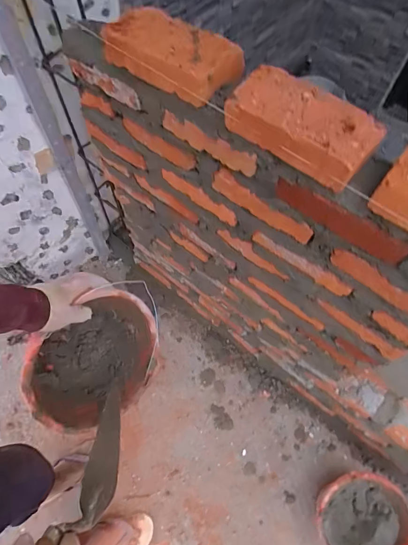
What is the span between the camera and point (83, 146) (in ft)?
3.25

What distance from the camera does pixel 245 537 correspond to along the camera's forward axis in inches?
38.51

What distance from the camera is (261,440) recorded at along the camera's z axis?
109.2 cm

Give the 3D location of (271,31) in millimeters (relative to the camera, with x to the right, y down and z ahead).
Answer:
(276, -982, 1388)

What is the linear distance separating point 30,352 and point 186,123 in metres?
0.44

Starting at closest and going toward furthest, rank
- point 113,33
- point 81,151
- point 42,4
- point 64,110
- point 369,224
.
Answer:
point 369,224, point 113,33, point 42,4, point 64,110, point 81,151

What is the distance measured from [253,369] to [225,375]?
100mm

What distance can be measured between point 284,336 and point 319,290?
0.27m

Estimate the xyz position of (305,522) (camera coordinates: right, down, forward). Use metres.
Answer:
(0.292, 0.720, 0.984)

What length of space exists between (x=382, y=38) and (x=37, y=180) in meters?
1.56

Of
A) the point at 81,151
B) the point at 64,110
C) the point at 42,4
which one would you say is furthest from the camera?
the point at 81,151

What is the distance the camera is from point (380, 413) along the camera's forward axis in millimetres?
881

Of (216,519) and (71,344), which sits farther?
(216,519)

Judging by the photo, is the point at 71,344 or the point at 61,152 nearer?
the point at 71,344

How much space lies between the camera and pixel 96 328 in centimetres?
75.6

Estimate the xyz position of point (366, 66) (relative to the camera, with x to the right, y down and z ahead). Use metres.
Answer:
(0.758, -0.960, 1.593)

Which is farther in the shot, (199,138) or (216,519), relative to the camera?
(216,519)

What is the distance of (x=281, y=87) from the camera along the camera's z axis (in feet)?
1.51

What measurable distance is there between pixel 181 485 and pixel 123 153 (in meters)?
0.95

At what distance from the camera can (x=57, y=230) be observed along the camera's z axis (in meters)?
1.13

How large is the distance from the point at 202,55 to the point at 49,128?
1.827 ft

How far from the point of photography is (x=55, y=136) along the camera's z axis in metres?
0.90

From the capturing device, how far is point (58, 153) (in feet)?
3.09
